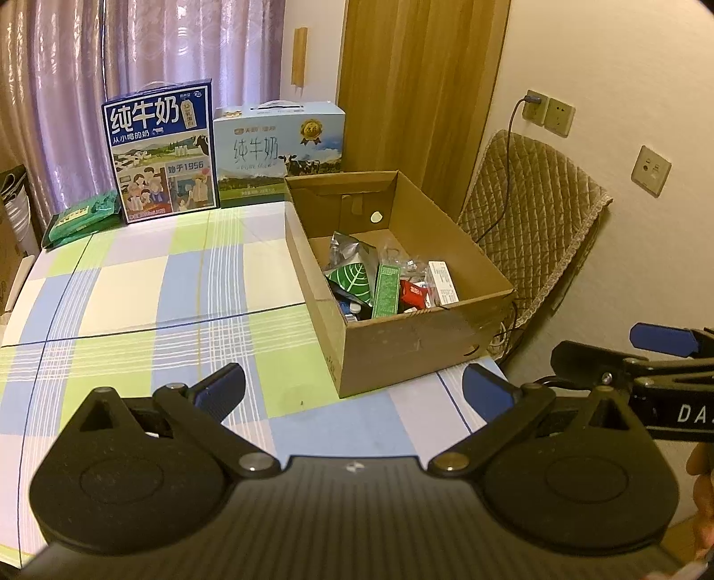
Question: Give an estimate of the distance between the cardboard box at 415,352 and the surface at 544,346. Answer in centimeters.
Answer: 72.4 centimeters

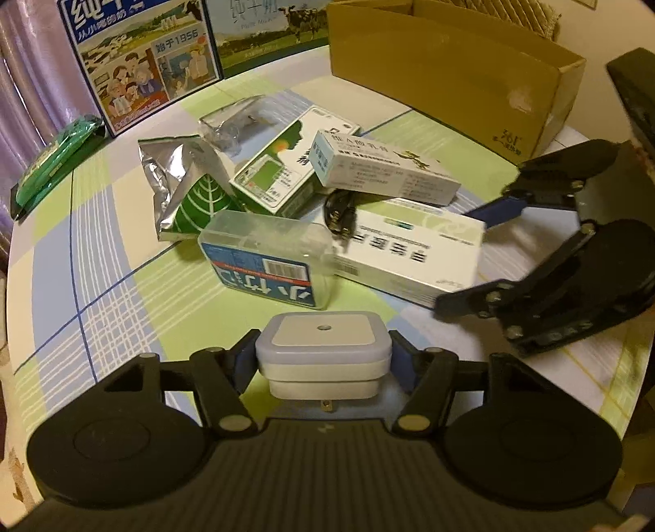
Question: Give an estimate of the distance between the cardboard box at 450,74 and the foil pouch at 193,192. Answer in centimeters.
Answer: 29.4 centimeters

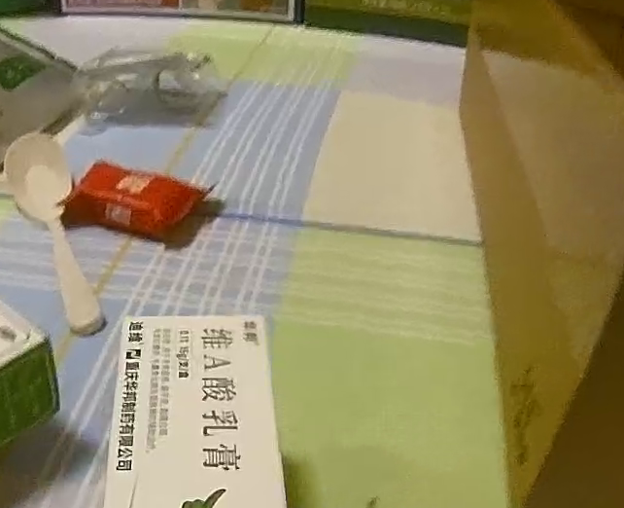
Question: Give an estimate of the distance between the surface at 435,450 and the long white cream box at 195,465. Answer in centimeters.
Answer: 12.0 centimeters

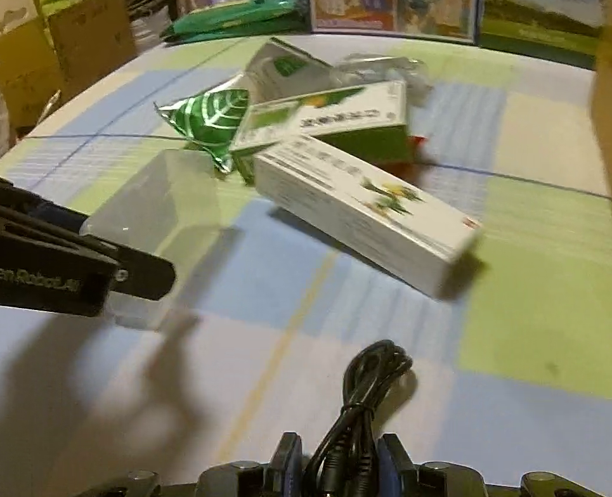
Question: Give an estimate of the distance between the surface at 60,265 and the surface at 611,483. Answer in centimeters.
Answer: 20.3 centimeters

